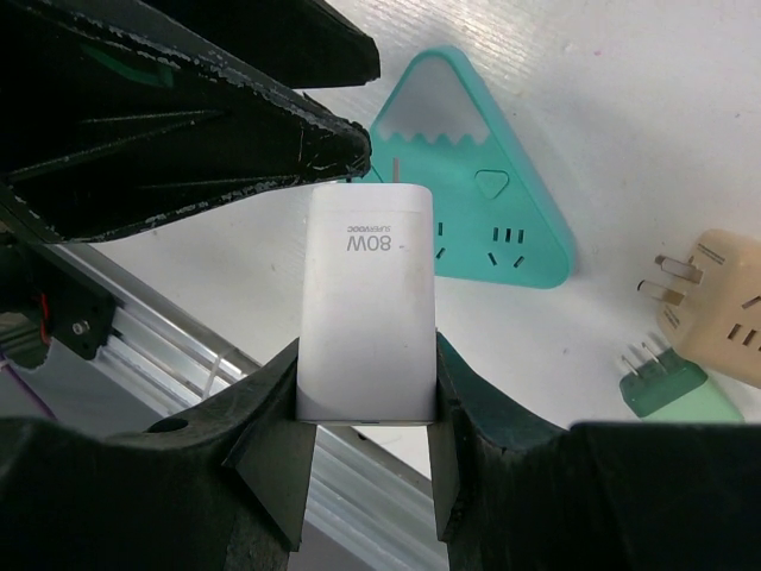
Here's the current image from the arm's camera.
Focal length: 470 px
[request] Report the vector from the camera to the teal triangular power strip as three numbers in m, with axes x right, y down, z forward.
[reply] (0.057, -0.028, 0.241)
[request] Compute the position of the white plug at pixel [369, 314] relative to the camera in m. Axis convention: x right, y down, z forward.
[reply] (-0.005, 0.007, 0.104)
